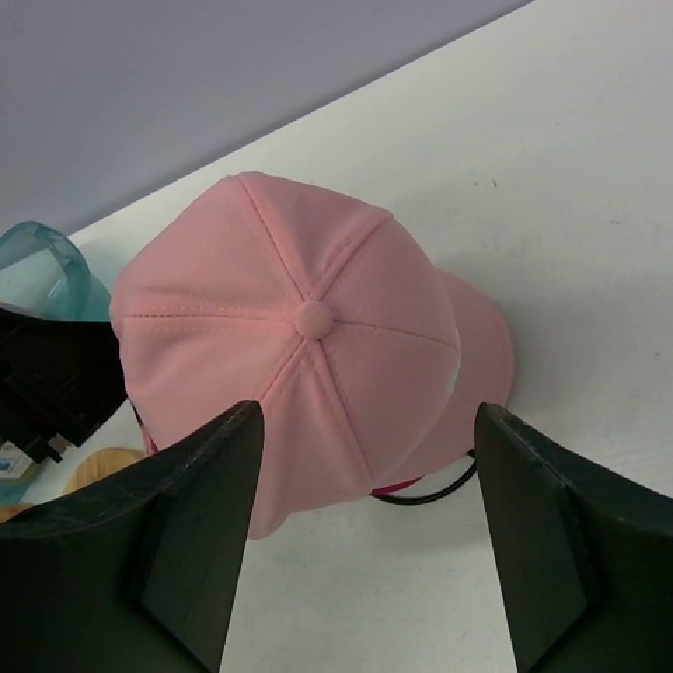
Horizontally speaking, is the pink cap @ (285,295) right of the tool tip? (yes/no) No
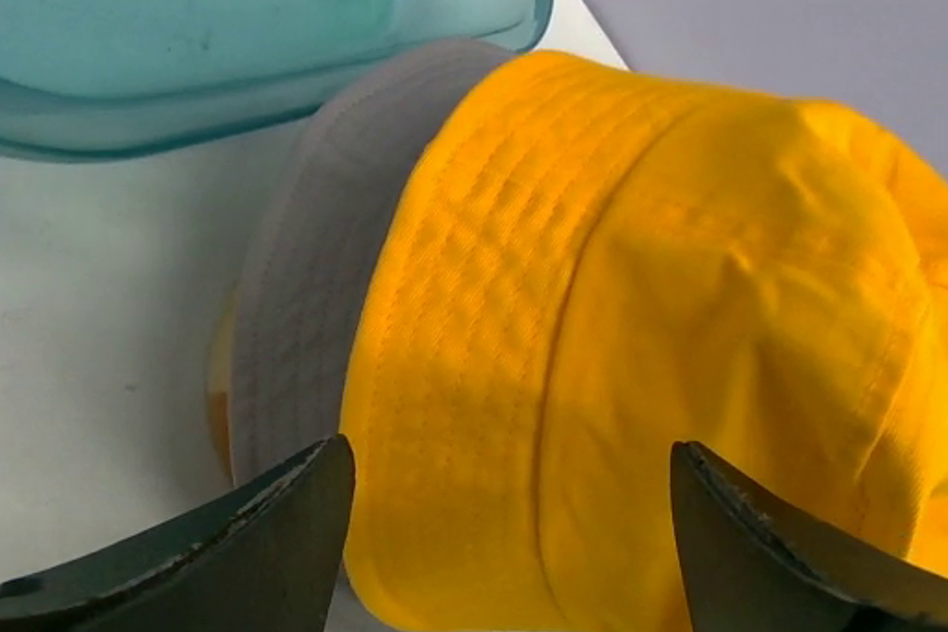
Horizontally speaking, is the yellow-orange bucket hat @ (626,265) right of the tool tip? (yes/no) Yes
